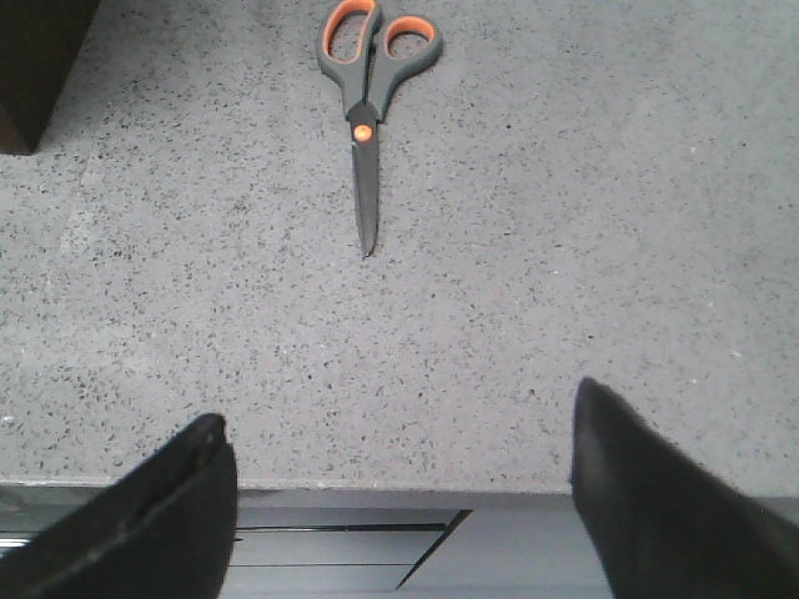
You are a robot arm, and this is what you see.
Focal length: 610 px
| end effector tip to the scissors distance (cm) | 31 |
